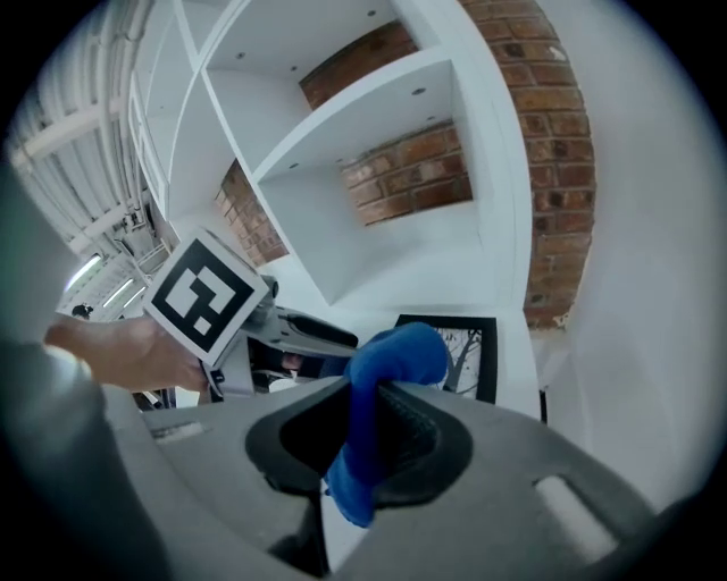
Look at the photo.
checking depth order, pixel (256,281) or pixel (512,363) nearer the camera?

The nearer one is pixel (256,281).

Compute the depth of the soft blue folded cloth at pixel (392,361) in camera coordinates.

About 0.103 meters from the camera.

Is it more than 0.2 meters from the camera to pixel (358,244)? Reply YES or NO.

YES

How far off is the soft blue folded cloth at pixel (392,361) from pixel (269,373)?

I get 0.100 meters.

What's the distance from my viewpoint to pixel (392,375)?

It's about 0.100 meters away.

